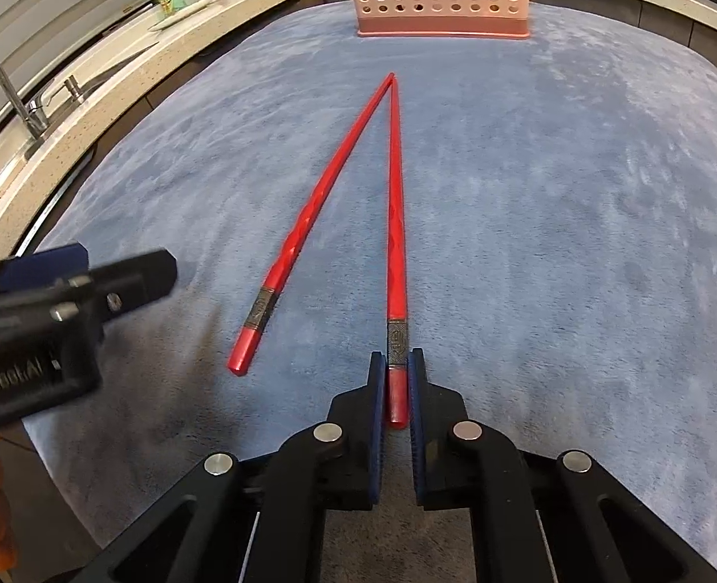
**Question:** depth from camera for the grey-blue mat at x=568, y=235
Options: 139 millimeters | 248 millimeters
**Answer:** 139 millimeters

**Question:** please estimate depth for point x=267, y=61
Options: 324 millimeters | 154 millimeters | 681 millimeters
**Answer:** 324 millimeters

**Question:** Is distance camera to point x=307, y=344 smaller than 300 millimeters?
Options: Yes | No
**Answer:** Yes

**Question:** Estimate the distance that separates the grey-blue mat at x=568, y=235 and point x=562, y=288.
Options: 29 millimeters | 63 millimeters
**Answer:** 29 millimeters

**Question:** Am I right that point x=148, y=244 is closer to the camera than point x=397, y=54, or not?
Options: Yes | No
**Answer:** Yes

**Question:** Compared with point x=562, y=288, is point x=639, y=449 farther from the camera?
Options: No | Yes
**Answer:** No

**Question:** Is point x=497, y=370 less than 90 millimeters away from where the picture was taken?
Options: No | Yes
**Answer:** No

